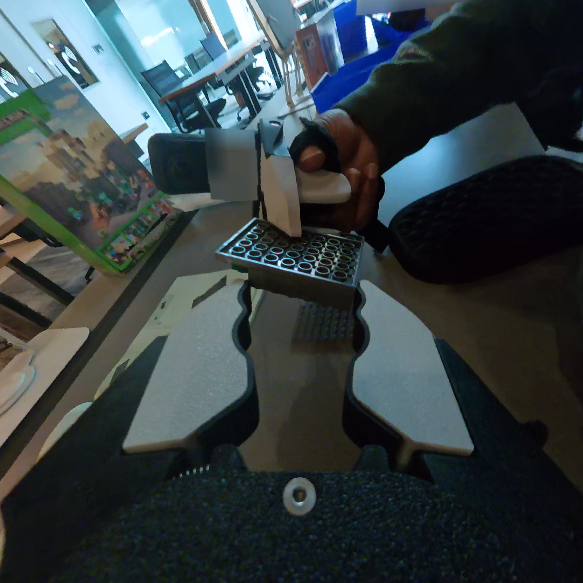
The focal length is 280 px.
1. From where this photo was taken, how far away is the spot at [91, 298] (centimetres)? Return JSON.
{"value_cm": 54.0}
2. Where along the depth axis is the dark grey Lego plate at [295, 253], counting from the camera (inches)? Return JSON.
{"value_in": 5.4}
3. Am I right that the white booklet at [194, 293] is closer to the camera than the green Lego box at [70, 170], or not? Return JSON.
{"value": true}
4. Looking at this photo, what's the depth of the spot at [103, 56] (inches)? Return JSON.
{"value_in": 202.5}
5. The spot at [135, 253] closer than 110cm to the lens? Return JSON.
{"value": true}
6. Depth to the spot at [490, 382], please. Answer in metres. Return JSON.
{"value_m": 0.182}
